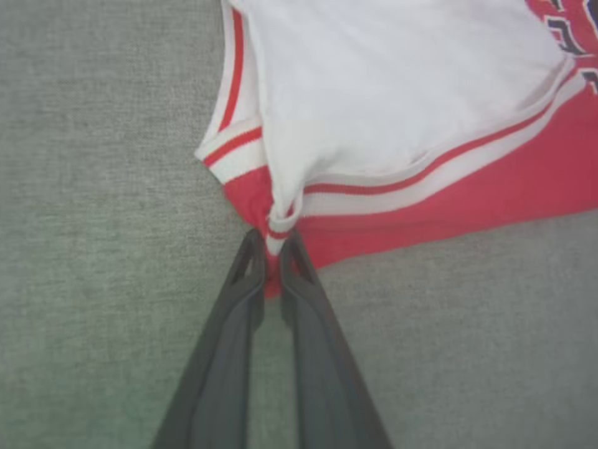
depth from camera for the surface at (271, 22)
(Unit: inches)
The z-distance from the camera to the surface at (271, 22) is 4.8 in.
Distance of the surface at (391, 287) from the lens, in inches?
The camera depth at the surface at (391, 287) is 4.9 in.
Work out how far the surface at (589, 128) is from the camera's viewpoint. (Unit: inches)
Relative to the camera, the surface at (589, 128) sits at a depth of 5.8 in.
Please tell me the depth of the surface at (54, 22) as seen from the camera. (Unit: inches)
Measured from the camera, the surface at (54, 22) is 4.6 in away.
